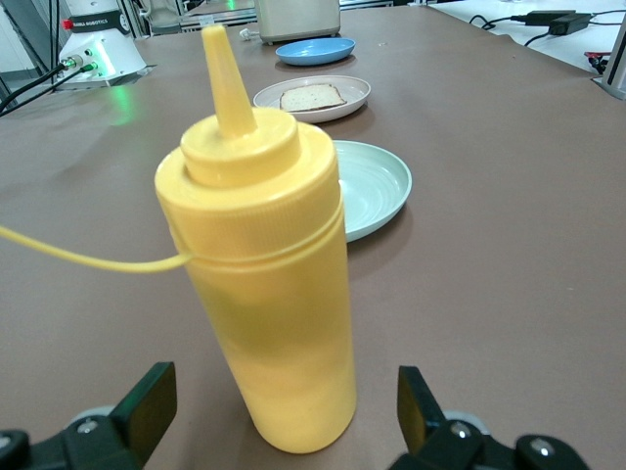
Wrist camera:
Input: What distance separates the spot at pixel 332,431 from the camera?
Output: 20.2 cm.
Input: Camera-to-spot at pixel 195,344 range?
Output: 27.5 cm.
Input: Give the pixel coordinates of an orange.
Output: There isn't an orange in this view.
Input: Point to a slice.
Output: 310,98
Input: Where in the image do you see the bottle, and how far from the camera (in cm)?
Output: 264,295, 12.7 cm
